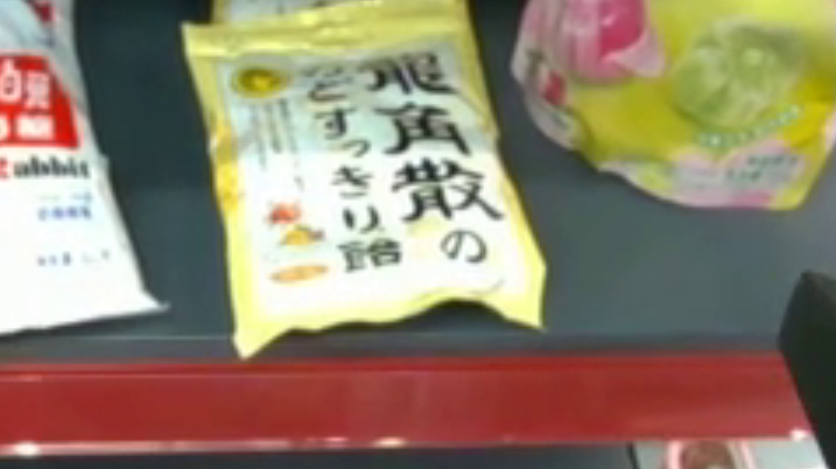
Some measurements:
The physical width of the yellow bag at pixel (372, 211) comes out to 12.1 cm.
